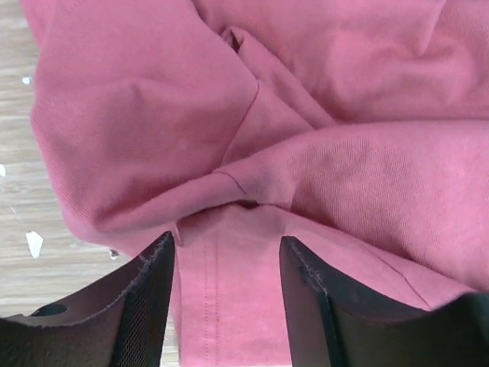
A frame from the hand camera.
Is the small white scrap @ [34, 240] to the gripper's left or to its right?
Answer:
left
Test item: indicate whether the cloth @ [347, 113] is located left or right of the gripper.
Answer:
right
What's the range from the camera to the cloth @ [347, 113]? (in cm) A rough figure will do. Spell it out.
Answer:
seventeen centimetres
